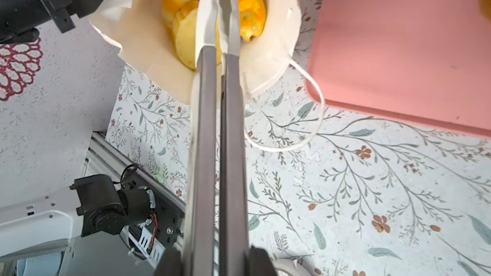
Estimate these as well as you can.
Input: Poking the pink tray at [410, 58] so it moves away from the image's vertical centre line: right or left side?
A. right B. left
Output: B
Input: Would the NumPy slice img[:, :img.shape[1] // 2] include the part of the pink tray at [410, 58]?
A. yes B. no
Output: B
